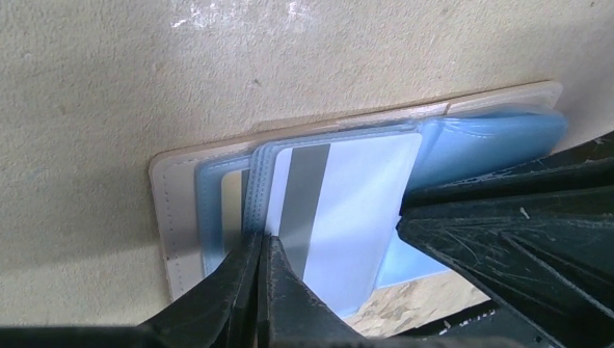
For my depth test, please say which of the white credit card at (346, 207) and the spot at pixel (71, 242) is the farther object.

the white credit card at (346, 207)

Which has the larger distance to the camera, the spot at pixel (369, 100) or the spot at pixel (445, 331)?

the spot at pixel (445, 331)

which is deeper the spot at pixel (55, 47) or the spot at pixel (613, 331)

the spot at pixel (613, 331)

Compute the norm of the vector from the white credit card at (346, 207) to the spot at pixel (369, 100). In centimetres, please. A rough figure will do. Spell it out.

four centimetres

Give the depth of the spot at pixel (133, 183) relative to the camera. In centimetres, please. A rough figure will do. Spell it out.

twelve centimetres

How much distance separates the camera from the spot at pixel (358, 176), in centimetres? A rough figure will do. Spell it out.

fifteen centimetres

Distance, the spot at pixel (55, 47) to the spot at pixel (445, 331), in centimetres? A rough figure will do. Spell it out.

twenty-nine centimetres

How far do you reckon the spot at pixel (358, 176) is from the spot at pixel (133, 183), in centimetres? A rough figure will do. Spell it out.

seven centimetres

